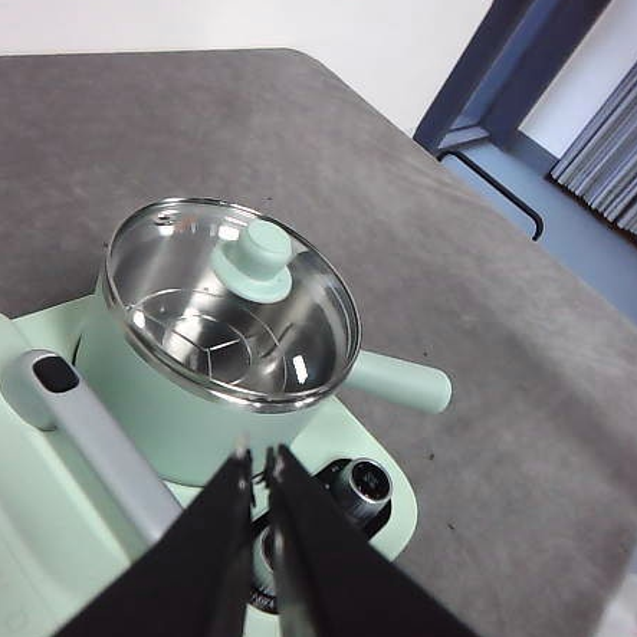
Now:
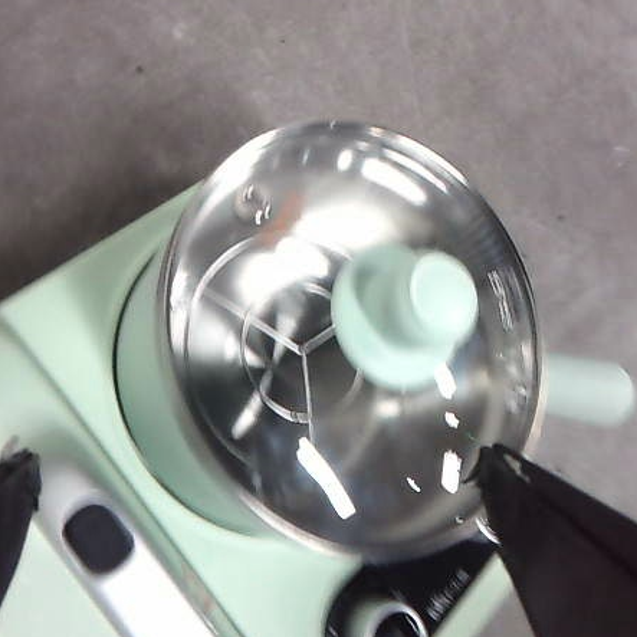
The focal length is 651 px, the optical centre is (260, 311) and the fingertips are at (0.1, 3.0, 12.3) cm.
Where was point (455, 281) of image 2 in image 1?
[277, 234]
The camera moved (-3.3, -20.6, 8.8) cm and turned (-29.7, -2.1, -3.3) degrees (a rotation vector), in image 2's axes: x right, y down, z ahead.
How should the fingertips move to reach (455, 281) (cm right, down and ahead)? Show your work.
Same point in image 1: (277, 234)
Lens distortion: small
With the camera's turn undone = (277, 234) rotated by (29.7, 2.1, 3.3) degrees = (325, -168)
Shift in y = -168 − 281 = -449 px
Pixels from centre = -168 − 311 = -479 px
Depth = (focal length × move down − pixels from centre × move ahead) / shift = (651 × (-20.6) − (-479) × 8.8) / (-449) = (-13410.6 − (-4215.2)) / (-449) = -9195.4 / (-449) = 20.5 cm
Right of the camera = (x − centre x) × depth / focal length = (455 − 260) × 20.5 / 651 = 6.1 cm
Down from the camera = (y − centre y) × depth / focal length = (281 − 311) × 20.5 / 651 = -0.9 cm
From the fingertips = (right, down, depth) − fingertips = (6.1, -0.9, 20.5) − (0.1, 3.0, 12.3) = (6.0, -3.9, 8.2) cm
Between the fingers? no
